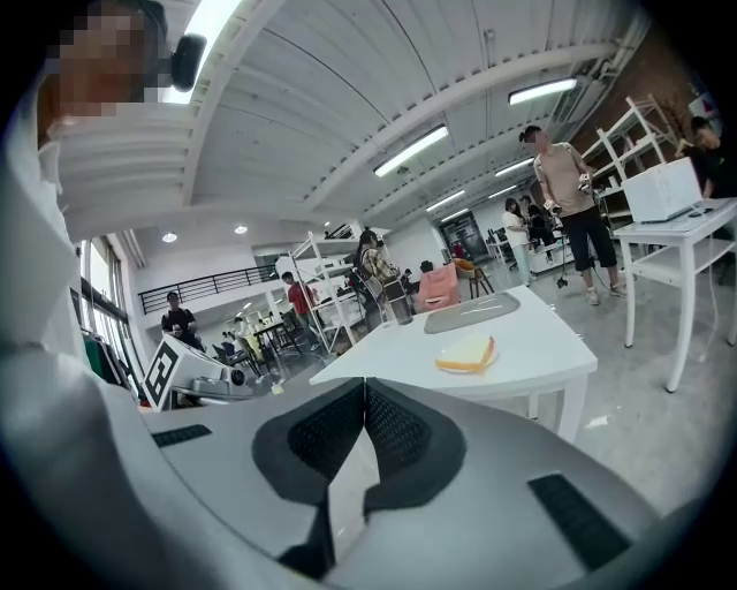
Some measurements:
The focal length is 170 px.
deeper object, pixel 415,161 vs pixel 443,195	Pixel 443,195.
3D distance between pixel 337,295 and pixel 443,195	479 centimeters.
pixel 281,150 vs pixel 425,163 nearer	Pixel 281,150.
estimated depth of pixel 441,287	264 centimeters.
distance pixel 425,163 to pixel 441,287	261 centimeters.
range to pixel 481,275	256 centimeters.
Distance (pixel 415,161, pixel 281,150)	248 centimeters.
